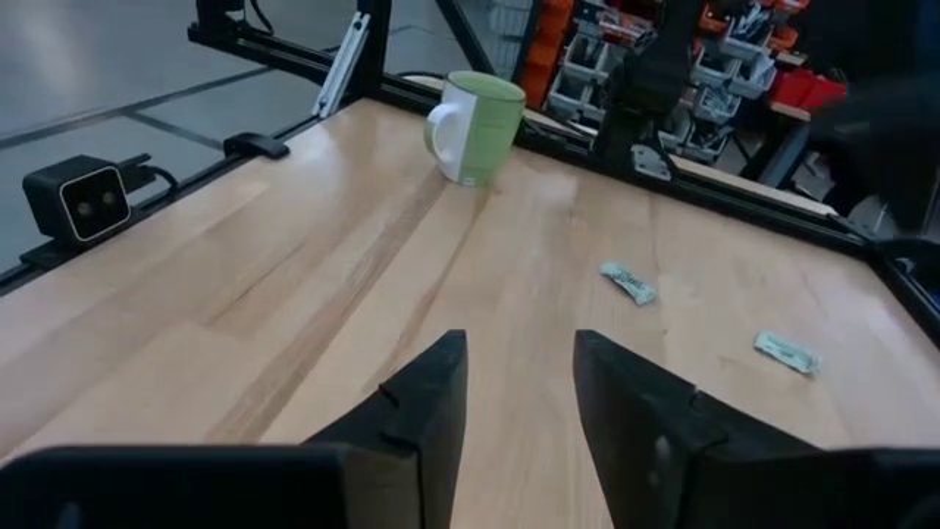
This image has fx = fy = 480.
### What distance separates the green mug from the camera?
~47.2 centimetres.

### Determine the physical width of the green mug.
~9.3 centimetres.

